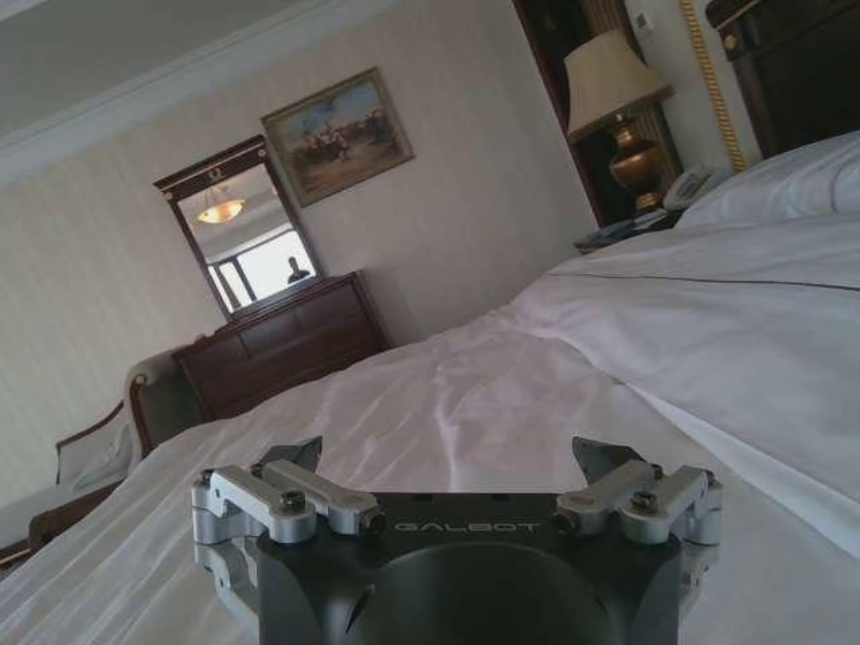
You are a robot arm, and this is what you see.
Could you tell me whether the framed painting would fit into a gap 1m wide? Reply YES or NO.

YES

Who's closer to the camera, the dark dresser or the lamp seen at column 613, row 83?

lamp

For this image, determine the depth of the framed painting. [m] A rough figure will do.

3.3

